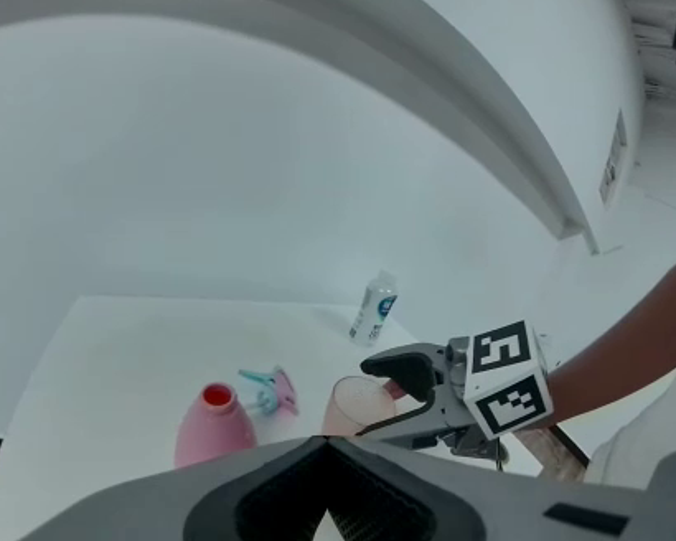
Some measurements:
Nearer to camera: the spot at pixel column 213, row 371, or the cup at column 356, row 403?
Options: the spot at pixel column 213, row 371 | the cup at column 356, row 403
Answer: the cup at column 356, row 403
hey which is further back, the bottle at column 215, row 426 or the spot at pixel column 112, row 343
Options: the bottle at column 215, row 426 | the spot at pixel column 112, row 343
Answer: the spot at pixel column 112, row 343
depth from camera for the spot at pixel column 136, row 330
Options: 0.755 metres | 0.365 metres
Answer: 0.365 metres
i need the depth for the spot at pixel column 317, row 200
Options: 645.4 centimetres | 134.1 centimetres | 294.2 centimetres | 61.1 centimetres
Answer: 61.1 centimetres
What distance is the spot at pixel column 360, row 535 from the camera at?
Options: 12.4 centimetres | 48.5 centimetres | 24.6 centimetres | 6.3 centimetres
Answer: 6.3 centimetres
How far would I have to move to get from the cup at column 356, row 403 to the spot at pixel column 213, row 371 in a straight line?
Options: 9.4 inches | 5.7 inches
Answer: 9.4 inches
